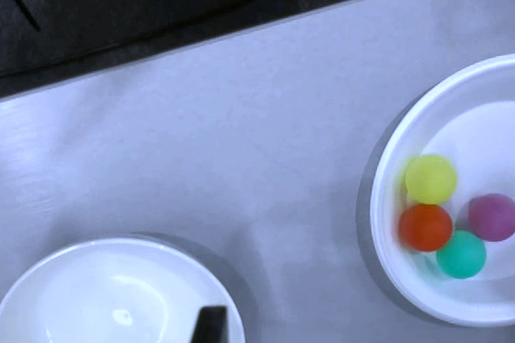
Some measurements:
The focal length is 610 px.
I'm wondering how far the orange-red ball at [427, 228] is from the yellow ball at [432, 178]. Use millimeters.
About 38 millimeters.
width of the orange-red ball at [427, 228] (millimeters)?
Around 43 millimeters across.
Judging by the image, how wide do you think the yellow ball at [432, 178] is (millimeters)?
Somewhere near 40 millimeters.
